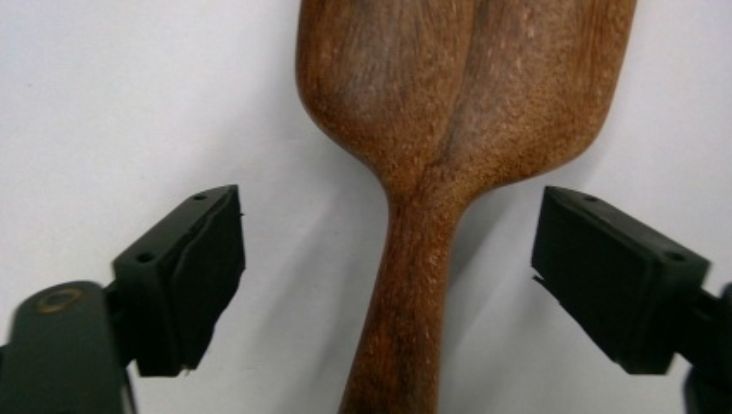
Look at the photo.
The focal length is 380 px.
Work out how far the point at (x=140, y=301) is from the camera's viewpoint. Answer in mm.
=> Estimated at 63 millimeters.
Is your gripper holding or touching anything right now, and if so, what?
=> No, my gripper is open and isn't holding or touching anything.
For this image, determine the depth of the point at (x=45, y=168). Answer in mm.
=> Maybe 135 millimeters.
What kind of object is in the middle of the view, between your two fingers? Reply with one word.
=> Utensil
Determine the distance from the point at (x=31, y=181) to the point near (x=406, y=285). Answer in mm.
=> I'd say 140 millimeters.
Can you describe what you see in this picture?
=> A brown wooden utensil with a broad head and a narrow handle lies on a plain white surface, with two black gripper fingers on either side of it.
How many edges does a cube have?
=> A cube has twelve edges.
distance from camera to the point near (x=406, y=285) in mm?
=> Roughly 97 millimeters.
